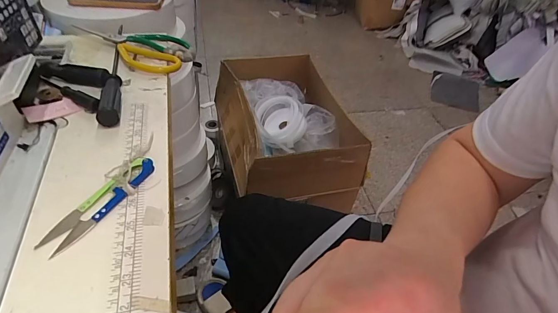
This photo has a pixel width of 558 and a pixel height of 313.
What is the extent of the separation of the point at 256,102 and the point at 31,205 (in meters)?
0.803

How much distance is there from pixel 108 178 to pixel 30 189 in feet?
0.242

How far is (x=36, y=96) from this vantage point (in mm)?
412

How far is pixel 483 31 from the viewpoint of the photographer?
1967 mm

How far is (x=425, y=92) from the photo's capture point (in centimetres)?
178.6

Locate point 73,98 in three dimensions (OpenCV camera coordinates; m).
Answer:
(-0.254, -0.072, 0.409)

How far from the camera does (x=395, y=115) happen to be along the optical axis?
1634mm

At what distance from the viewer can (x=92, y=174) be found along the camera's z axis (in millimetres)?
337

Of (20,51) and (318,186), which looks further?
(318,186)

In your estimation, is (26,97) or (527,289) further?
(26,97)

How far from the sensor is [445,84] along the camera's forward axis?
186.0 centimetres

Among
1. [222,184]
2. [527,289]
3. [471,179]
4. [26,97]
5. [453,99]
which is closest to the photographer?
[527,289]

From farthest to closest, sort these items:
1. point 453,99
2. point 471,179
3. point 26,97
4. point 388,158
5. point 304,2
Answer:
point 304,2, point 453,99, point 388,158, point 26,97, point 471,179

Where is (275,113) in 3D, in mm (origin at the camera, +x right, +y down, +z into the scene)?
(-10, -135, 1048)

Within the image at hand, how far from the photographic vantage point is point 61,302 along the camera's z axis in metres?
0.253

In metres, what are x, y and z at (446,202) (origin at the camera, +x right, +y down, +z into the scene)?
(0.157, 0.043, 0.310)

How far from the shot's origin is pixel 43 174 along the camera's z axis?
13.25 inches

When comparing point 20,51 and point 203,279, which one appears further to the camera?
point 203,279

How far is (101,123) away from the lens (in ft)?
1.254

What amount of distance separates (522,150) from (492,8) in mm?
2100

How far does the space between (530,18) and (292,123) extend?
1731mm

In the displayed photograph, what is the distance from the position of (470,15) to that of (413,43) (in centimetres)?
36.1

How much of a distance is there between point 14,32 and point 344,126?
2.601ft
